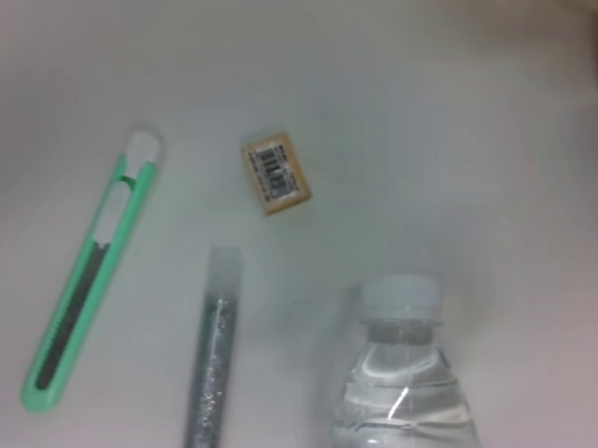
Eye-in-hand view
The spot at (78, 126) — depth, in inches? No need to be exact. Use a full sentence.

The distance between the camera and the spot at (78, 126) comes out to 10 inches.

camera to the spot at (397, 36) distance pls
(in inches) No need to be exact. Use a full sentence.

The spot at (397, 36) sits 10 inches from the camera.

Could you estimate how far the eraser at (277, 175) is from the camera, in inches? No need to be exact. Use a full sentence.

The eraser at (277, 175) lies at roughly 10 inches from the camera.

Give me the range from the camera to the spot at (56, 265). (in inches) No need to be exact. Use a full sentence.

From the viewpoint of this photo, the spot at (56, 265) is 10 inches away.

Estimate the real-world distance between the eraser at (277, 175) and the bottle at (403, 391). (in inches) No need to be exact. Use a full sentence.

The Euclidean distance from the eraser at (277, 175) to the bottle at (403, 391) measures 4 inches.

